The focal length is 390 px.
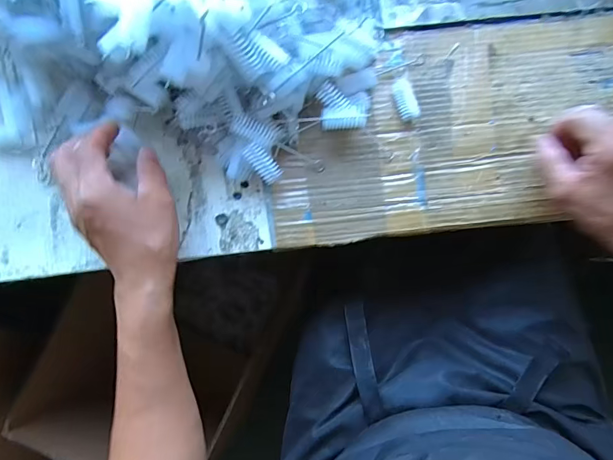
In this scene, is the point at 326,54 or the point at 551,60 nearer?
the point at 326,54

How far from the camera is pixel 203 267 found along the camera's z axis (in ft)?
3.295

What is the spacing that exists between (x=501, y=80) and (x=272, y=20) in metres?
0.243

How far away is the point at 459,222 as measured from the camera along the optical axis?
1.287 feet

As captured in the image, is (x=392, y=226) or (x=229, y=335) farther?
(x=229, y=335)

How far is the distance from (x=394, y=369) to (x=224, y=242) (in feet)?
0.827

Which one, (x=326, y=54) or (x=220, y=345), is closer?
(x=326, y=54)

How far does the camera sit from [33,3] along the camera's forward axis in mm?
361

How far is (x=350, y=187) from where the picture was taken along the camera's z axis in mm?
408

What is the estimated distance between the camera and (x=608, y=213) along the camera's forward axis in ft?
1.033

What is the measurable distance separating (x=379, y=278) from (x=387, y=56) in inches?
10.10

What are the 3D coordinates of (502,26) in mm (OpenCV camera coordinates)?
(211, -215, 419)

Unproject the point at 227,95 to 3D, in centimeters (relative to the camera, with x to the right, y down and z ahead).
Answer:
(-7.2, -12.4, 38.2)

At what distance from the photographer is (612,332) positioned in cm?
108.5

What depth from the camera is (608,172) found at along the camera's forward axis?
309 mm

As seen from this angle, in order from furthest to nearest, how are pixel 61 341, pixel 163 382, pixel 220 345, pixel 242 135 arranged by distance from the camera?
1. pixel 220 345
2. pixel 61 341
3. pixel 242 135
4. pixel 163 382

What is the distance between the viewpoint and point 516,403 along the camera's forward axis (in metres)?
0.388

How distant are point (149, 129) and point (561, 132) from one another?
39.9cm

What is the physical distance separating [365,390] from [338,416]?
0.045 m

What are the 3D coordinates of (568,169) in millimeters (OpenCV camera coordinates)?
(231, -52, 330)

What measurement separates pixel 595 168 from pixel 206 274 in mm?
869

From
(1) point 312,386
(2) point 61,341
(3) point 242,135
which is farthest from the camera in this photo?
(2) point 61,341

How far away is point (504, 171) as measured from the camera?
39.8 cm
